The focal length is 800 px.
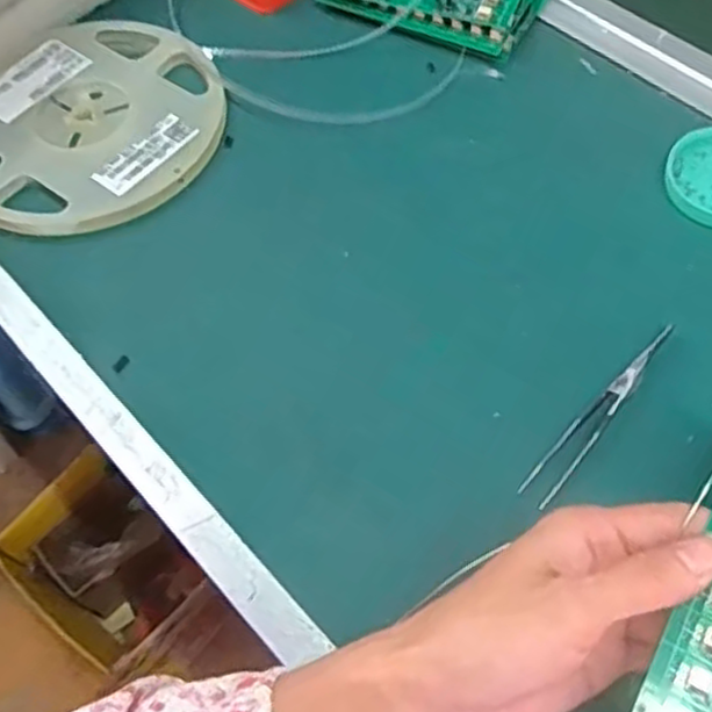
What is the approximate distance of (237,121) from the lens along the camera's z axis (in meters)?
0.51

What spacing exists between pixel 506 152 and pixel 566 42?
0.11 m

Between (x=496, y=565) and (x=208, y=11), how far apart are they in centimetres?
46.0

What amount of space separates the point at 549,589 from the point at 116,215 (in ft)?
1.08

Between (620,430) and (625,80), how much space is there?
24.7 cm

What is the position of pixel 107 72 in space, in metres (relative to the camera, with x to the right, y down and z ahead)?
(-0.167, -0.193, 0.538)

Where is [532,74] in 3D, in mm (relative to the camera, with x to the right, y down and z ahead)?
(116, -184, 503)

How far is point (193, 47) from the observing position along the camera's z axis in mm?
539

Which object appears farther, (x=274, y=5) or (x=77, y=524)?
(x=77, y=524)

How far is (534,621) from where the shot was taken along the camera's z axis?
274 mm

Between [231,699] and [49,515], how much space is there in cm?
80.9

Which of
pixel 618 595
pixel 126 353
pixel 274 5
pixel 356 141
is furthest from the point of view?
pixel 274 5

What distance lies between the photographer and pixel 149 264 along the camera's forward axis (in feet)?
1.48

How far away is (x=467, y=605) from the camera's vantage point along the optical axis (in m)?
0.29

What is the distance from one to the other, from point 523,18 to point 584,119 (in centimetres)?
9.5

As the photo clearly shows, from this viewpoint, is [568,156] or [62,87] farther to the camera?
[62,87]

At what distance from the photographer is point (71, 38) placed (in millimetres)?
555

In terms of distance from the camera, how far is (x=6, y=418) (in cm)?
120.3

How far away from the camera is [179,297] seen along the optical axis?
435 millimetres

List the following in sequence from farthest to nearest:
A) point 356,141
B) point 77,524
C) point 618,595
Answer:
point 77,524, point 356,141, point 618,595

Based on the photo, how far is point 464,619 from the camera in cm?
28.6

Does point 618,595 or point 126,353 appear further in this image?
point 126,353

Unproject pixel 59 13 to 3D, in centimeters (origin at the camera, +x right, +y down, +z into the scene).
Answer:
(-20.8, -24.3, 56.1)
